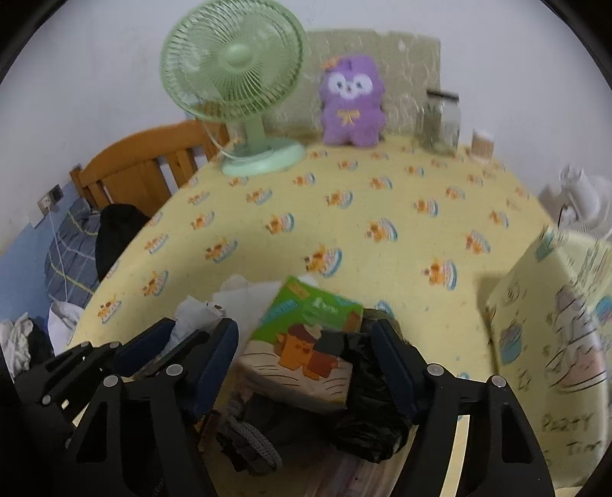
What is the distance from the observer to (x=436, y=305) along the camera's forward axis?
0.580 feet

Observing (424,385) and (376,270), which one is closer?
(424,385)

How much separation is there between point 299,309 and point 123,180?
38.11 inches

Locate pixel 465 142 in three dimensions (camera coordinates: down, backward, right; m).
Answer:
(-0.312, -0.450, 0.421)

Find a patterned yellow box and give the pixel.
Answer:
(554, 345)

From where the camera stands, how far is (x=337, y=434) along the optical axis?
0.090 metres

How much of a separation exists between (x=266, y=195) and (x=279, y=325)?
0.254 meters

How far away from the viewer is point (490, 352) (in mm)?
136

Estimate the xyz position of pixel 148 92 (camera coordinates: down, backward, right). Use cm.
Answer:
(-52.2, -46.2, -47.8)

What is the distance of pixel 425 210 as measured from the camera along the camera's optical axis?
0.269m

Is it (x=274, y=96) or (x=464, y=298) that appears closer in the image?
(x=464, y=298)

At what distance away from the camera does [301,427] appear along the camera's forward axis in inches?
3.88

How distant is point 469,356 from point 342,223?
0.194m

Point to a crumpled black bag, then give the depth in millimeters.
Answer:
(367, 413), 90 millimeters

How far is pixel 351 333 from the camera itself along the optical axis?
0.402 feet

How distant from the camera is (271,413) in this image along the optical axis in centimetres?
10.2

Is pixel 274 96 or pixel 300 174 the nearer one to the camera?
pixel 274 96

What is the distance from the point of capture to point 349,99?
0.380m

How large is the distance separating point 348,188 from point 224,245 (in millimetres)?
189
